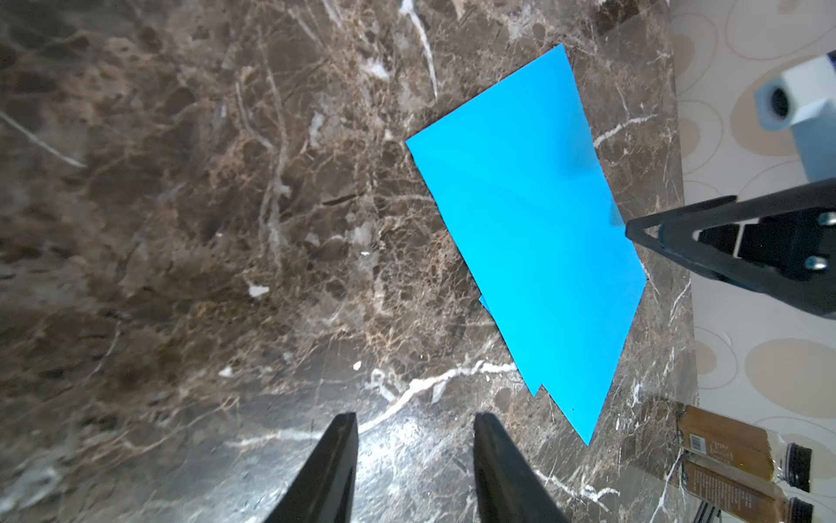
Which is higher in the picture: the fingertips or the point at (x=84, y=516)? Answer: the fingertips
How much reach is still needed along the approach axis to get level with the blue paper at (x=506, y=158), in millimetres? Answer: 152 millimetres
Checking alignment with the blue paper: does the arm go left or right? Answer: right
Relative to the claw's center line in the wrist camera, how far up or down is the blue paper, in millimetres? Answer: up 55 millimetres
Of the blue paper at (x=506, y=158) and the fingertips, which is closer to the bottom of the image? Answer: the fingertips
